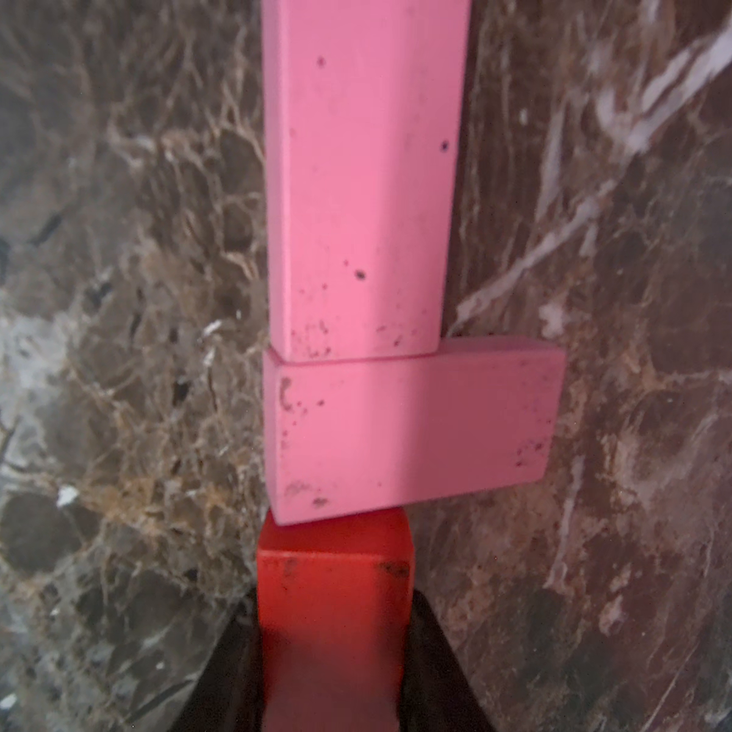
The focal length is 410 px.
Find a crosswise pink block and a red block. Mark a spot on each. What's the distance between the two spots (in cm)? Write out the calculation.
Crosswise pink block: at (412, 431), depth ~ 7.9 cm
Red block: at (335, 569), depth ~ 7.4 cm
Gap across the image ~ 2.7 cm
Depth gap = 7.9 - 7.4 = 0.5 cm
Distance = sqrt(gap across the image**2 + depth gap**2) = sqrt(2.7**2 + 0.5**2) = 2.7 cm
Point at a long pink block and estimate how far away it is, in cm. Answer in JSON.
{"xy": [368, 177], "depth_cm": 6.4}
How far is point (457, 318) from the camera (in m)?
0.092
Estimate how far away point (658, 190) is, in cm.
9.8
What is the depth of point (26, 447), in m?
0.073
